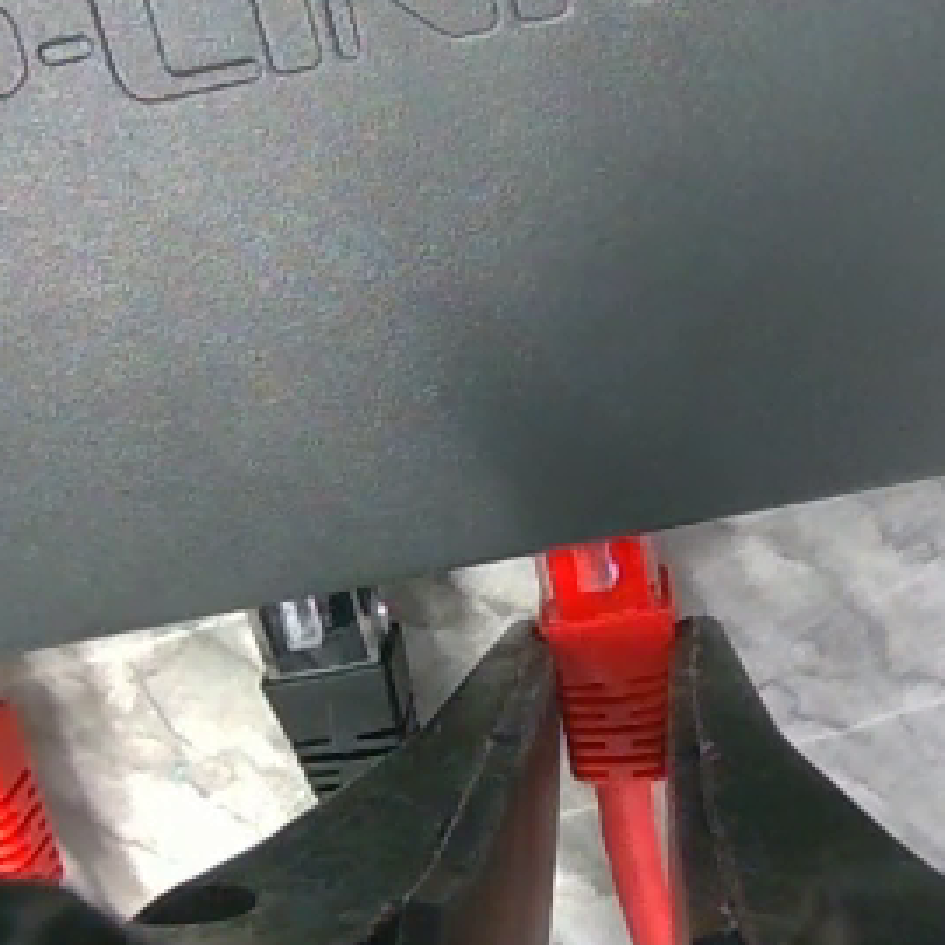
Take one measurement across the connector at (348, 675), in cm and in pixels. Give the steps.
Actual span ≈ 1.5 cm
Edges: (274, 712), (403, 648)
Span in pixels = sqrt((403 - 274)^2 + (712 - 648)^2) = 144 px
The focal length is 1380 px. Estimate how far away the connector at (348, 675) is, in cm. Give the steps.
Distance = focal length * actual span / span in pixels = 1380 * 1.5 / 144 = 14.4 cm
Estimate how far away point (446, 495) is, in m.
0.12
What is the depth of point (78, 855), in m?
0.16
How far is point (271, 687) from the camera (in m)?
0.14
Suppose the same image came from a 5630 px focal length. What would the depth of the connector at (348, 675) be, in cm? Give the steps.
Distance = focal length * actual span / span in pixels = 5630 * 1.5 / 144 = 58.6 cm
